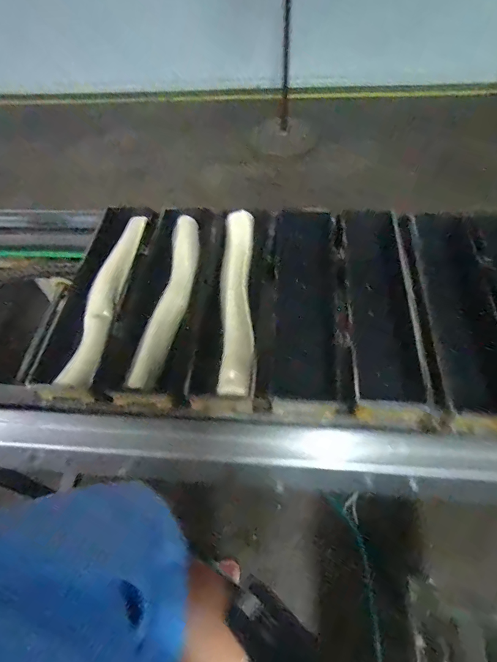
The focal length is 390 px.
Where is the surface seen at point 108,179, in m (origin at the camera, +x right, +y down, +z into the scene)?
(-0.433, -0.467, 1.198)

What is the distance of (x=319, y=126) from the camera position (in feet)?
6.669

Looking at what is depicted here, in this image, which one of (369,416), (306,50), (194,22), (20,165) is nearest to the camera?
(369,416)

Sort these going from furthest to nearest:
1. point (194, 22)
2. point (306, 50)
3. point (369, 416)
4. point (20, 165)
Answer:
1. point (306, 50)
2. point (194, 22)
3. point (20, 165)
4. point (369, 416)

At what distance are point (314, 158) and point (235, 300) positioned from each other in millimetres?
1797

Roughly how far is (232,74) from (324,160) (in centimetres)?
65.8

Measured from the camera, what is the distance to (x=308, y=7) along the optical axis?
6.186ft

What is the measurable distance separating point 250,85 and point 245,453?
7.142 feet

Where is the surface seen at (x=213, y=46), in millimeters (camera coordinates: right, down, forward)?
(-171, -1408, 1923)

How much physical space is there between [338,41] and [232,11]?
22.31 inches

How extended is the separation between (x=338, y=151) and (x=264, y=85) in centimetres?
54.9

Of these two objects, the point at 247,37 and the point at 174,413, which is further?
the point at 247,37

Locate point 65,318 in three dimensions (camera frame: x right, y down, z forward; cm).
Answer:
(-36.7, -2.5, 77.7)

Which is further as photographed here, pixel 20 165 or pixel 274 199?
pixel 274 199

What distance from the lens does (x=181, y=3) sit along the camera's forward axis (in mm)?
1714

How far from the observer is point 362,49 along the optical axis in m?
2.026

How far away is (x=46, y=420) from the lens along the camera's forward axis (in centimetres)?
57.1

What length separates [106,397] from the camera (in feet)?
1.798

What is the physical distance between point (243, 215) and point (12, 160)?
0.420 m

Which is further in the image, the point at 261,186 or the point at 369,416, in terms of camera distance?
the point at 261,186

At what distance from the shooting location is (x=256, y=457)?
1.761 feet

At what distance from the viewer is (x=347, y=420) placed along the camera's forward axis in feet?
1.709

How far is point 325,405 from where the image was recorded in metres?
0.521
